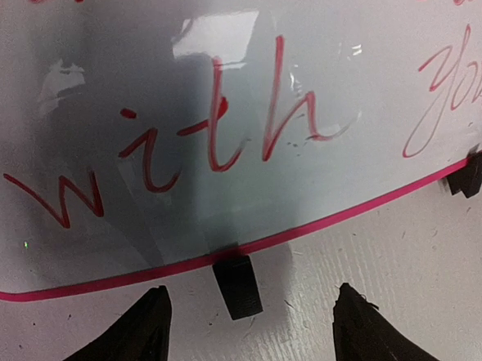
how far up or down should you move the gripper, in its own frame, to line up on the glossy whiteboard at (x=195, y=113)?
Offset is 6.9 cm up.
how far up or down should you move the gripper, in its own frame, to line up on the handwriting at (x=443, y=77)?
Offset is 7.8 cm up.
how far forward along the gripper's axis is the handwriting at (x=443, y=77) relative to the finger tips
Roughly 3.0 cm ahead of the tips.
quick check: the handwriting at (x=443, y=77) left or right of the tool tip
The answer is right.
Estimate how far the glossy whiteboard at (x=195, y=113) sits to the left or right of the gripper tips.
Roughly 1.5 cm to the left.
